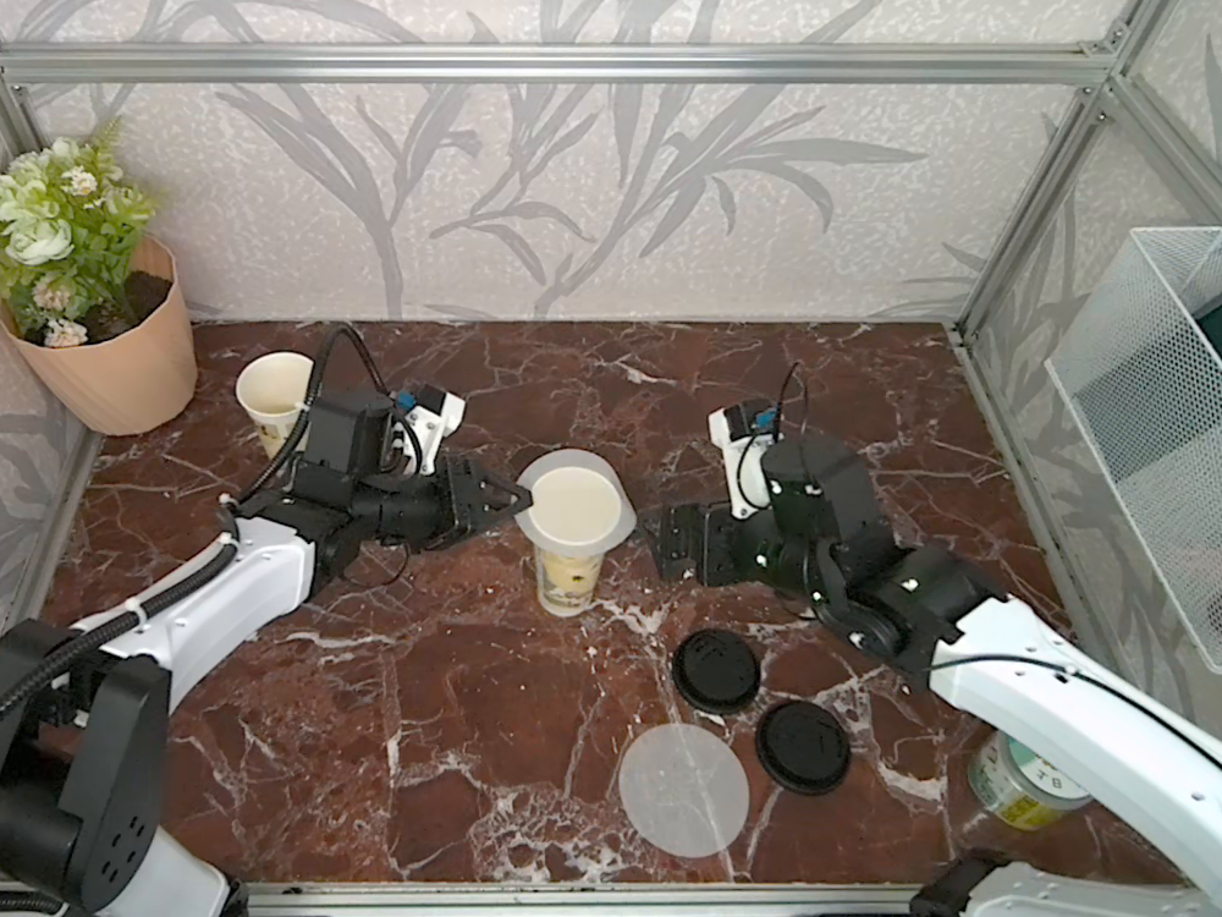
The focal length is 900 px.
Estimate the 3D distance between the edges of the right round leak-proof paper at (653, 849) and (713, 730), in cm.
12.3
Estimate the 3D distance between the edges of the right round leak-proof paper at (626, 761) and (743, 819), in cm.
11.8
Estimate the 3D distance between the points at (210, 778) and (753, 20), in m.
0.940
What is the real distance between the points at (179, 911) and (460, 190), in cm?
80.7
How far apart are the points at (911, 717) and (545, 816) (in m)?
0.376
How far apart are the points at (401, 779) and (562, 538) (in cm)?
27.8
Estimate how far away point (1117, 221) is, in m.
0.998
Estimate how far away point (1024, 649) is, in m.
0.519
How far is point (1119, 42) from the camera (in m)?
0.935
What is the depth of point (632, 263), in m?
1.209
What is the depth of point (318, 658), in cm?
93.1
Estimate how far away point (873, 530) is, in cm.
60.6
